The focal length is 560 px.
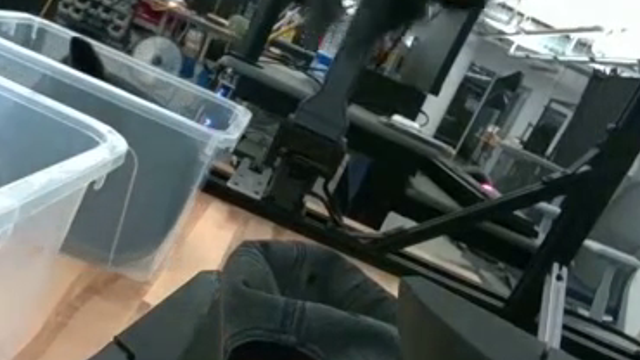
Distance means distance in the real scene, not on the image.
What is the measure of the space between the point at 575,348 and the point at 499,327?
814mm

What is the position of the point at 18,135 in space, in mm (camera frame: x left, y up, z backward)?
(194, 28, -343)

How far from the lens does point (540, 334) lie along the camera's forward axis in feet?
2.413

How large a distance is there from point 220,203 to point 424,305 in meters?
0.673

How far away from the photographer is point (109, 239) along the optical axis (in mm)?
464

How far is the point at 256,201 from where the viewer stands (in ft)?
2.552

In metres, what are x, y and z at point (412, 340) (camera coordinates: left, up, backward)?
(-0.016, -0.028, -0.099)

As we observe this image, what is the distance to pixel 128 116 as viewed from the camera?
0.429 m

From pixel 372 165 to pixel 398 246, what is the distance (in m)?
0.303

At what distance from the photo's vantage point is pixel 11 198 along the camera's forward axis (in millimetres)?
209

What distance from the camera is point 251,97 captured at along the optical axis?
2.482ft

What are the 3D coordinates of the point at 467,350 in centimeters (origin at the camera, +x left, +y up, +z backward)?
(-2.1, -2.4, -8.0)

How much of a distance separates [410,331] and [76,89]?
39.4 centimetres

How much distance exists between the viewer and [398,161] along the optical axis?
3.591 feet

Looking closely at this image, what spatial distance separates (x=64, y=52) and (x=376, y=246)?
48.8cm

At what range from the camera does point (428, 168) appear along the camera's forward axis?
1117 mm

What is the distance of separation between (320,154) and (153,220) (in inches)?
13.31

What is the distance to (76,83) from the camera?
41.7 centimetres
